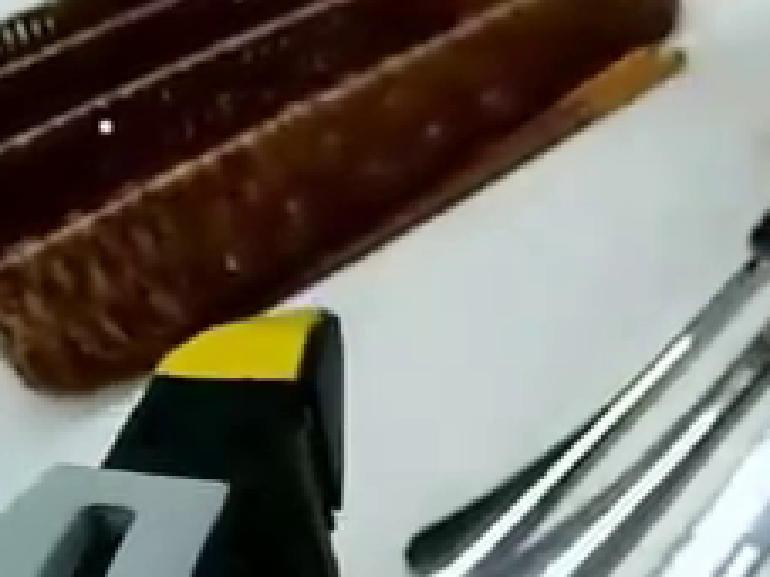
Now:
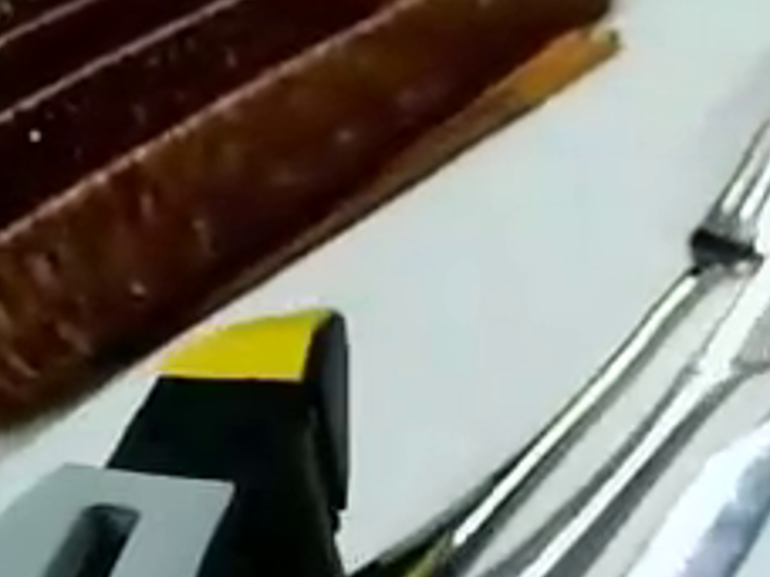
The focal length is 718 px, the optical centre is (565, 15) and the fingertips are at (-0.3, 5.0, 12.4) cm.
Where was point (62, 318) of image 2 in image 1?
[157, 288]
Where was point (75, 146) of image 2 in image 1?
[170, 133]
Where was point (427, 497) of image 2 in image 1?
[501, 459]
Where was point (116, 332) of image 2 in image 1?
[209, 303]
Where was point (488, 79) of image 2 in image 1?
[564, 87]
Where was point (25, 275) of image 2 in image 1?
[128, 244]
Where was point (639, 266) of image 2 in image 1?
[703, 260]
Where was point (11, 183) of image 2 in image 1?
[102, 165]
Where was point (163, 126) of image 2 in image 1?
[264, 116]
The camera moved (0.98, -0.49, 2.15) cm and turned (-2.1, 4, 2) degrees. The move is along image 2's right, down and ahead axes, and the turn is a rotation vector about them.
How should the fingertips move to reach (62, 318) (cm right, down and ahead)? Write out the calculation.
Same point in image 1: (157, 288)
Lens distortion: too large to triangulate
Depth: about 15.2 cm
Right of the camera: about -14.2 cm
Down from the camera: about 8.6 cm
From the fingertips = (right, down, depth) - fingertips = (-14.2, 8.6, 15.2) - (-0.3, 5.0, 12.4) = (-13.9, 3.6, 2.8) cm
Between the fingers? no
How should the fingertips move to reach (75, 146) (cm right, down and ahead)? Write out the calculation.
Same point in image 1: (170, 133)
Lens distortion: too large to triangulate
Depth: about 22.3 cm
Right of the camera: about -18.6 cm
Down from the camera: about 5.0 cm
From the fingertips = (right, down, depth) - fingertips = (-18.6, 5.0, 22.3) - (-0.3, 5.0, 12.4) = (-18.3, 0.0, 9.9) cm
Between the fingers? no
